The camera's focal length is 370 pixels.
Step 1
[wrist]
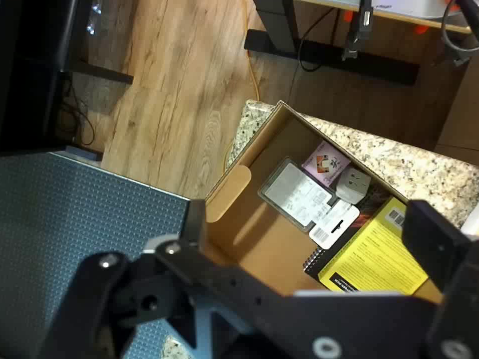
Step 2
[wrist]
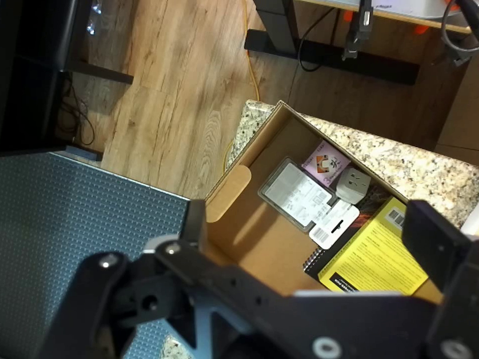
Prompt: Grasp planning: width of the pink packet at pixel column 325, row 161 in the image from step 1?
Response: Approximately 6.0 cm.

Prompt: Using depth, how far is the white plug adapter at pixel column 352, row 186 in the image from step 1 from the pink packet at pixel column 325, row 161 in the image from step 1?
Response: About 6.7 cm apart.

